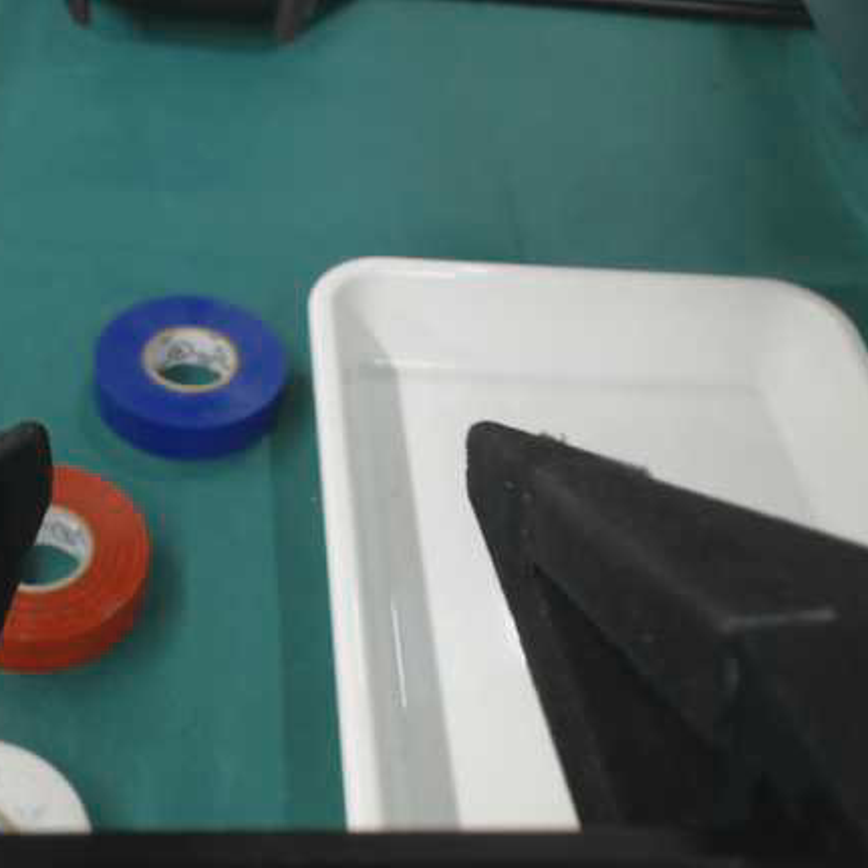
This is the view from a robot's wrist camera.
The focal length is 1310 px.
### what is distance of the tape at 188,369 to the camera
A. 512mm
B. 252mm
A.

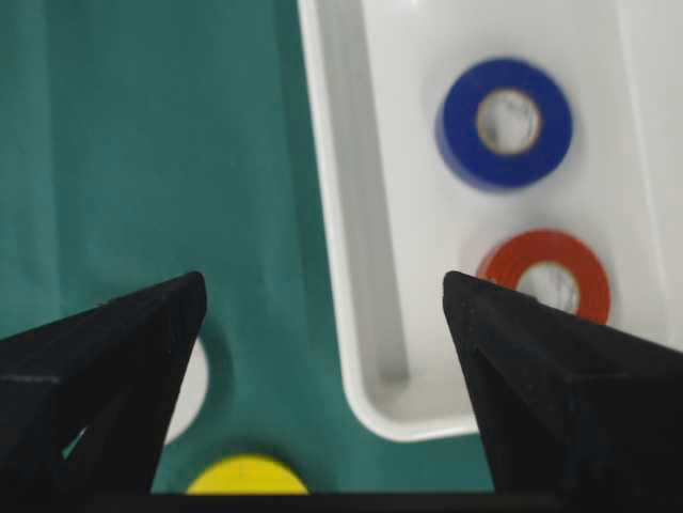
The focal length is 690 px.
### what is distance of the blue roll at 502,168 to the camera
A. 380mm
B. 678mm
A.

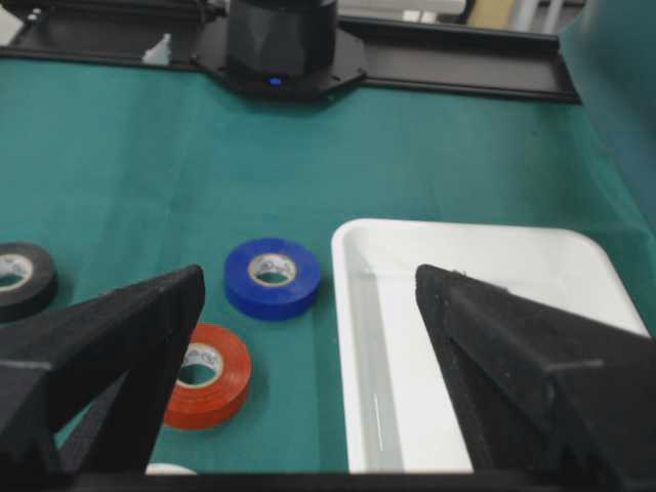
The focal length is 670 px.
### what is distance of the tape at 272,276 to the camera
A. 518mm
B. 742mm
A.

